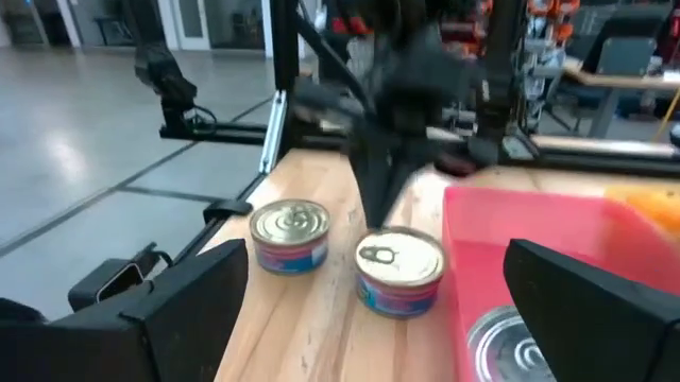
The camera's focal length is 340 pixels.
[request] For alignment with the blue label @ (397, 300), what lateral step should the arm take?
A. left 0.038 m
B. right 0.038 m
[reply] B
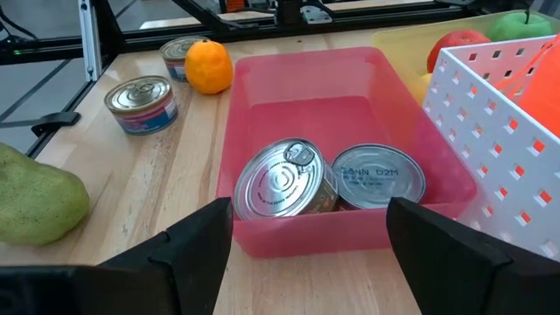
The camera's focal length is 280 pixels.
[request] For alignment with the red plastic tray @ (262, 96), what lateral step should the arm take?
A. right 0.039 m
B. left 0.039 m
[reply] B
